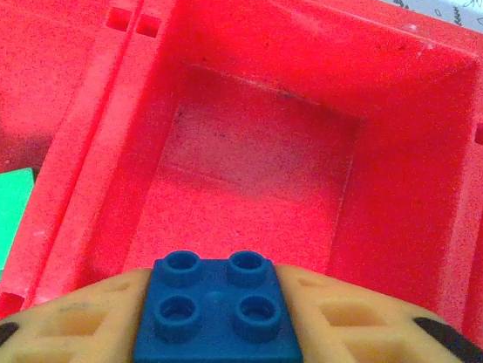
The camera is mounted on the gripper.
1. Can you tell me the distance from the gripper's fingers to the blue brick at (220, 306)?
1.9 cm
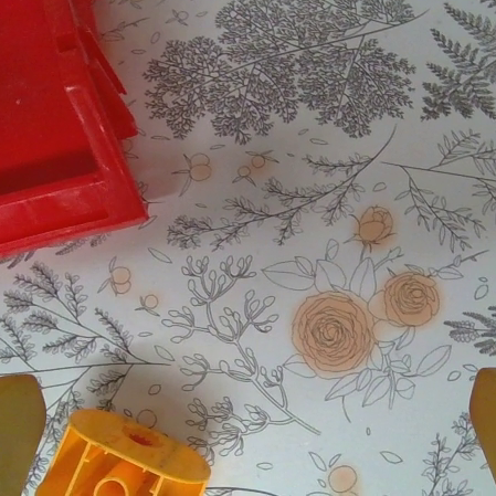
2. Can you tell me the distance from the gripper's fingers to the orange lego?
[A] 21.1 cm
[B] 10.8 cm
B
